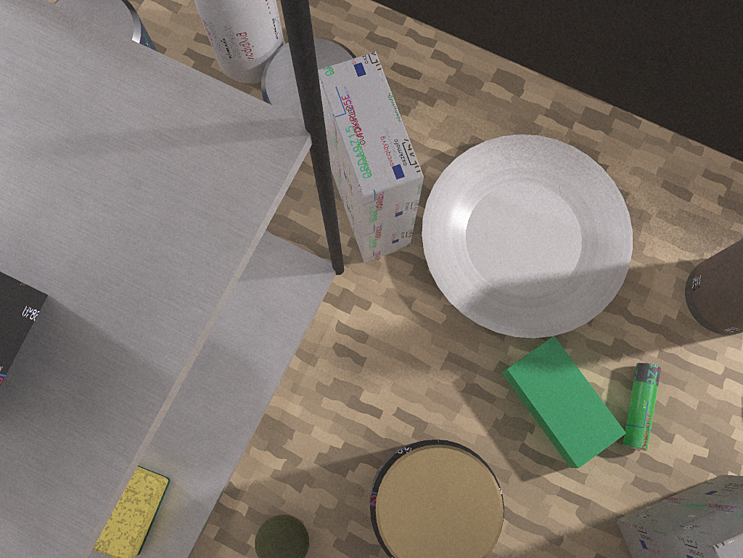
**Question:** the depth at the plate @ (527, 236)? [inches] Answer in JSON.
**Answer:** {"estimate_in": 25.3}

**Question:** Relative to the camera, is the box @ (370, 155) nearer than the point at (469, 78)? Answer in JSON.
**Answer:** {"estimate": true}

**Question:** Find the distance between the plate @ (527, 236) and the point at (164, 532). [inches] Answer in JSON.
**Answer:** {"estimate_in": 14.3}

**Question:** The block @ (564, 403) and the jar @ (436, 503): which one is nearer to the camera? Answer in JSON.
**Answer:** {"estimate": "jar"}

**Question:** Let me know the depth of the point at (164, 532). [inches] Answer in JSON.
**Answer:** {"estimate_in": 23.0}

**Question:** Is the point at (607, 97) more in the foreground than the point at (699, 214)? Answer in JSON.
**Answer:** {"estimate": false}

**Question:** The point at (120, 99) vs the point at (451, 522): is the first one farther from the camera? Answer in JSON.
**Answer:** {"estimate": false}

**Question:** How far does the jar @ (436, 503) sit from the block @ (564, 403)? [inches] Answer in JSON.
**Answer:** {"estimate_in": 6.0}

